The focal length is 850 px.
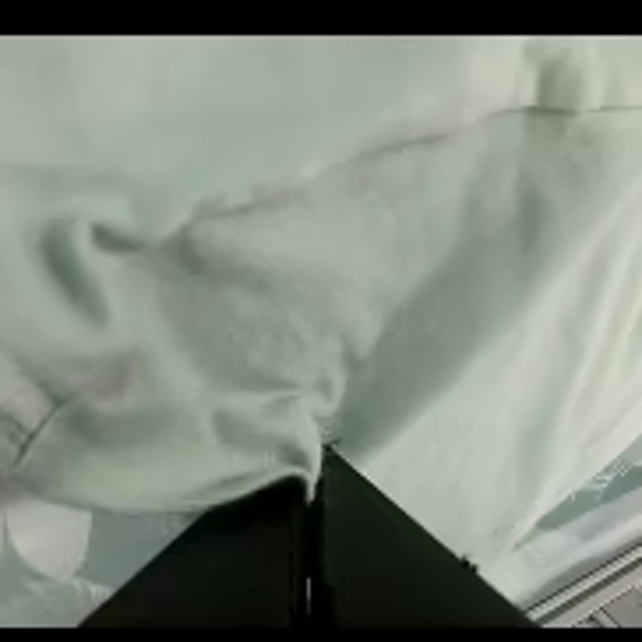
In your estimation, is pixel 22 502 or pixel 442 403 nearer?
pixel 22 502

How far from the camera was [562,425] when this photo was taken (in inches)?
9.98

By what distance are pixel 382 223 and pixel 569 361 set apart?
0.098m

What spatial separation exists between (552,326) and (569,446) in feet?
0.213

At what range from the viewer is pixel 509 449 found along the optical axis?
0.243 meters

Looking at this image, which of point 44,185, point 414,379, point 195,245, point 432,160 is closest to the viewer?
point 44,185

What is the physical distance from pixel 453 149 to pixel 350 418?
0.204ft

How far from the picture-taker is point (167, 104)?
11.6cm

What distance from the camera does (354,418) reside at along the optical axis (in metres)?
0.188

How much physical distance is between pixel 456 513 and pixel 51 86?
0.596 ft

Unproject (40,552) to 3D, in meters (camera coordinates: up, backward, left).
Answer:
(-0.042, -0.151, 0.050)

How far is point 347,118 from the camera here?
0.138m

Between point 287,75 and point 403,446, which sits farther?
point 403,446

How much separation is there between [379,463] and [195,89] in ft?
0.364

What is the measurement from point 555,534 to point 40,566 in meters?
0.223

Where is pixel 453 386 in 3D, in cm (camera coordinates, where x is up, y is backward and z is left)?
(-1.6, -20.2, -3.1)

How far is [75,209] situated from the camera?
0.114 metres

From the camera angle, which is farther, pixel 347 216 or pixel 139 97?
pixel 347 216

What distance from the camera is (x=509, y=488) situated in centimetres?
25.8

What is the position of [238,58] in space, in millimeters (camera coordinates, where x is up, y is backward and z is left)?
(37, -119, 12)

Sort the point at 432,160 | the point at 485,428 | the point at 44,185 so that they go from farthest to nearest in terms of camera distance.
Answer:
1. the point at 485,428
2. the point at 432,160
3. the point at 44,185

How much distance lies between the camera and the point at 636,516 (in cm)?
37.7

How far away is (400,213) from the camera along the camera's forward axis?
6.37 inches
